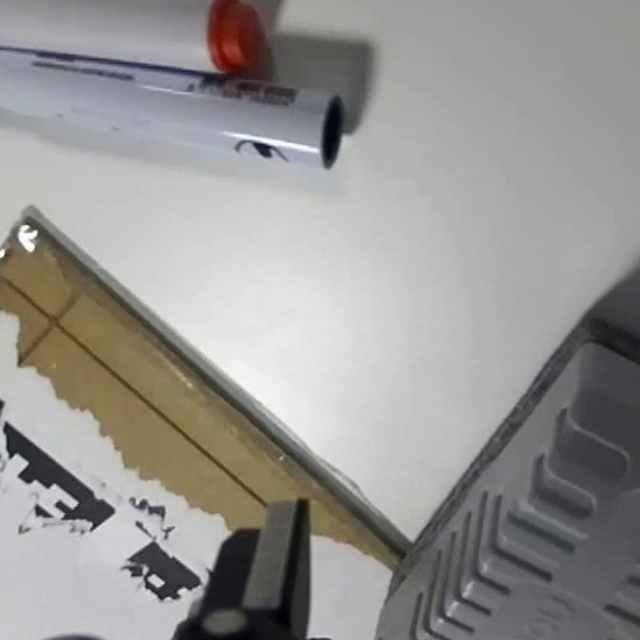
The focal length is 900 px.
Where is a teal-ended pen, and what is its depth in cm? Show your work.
Position in the image: (254, 119)
Edges: (115, 129), (125, 63)
Span in pixels = √((125 - 115)² + (129 - 63)²) = 67 px
Real span ≈ 1.6 cm
Depth = focal length × real span / span in pixels = 900 × 1.6 / 67 = 21.5 cm
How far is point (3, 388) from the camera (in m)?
0.32
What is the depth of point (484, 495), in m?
0.25
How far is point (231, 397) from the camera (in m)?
0.30
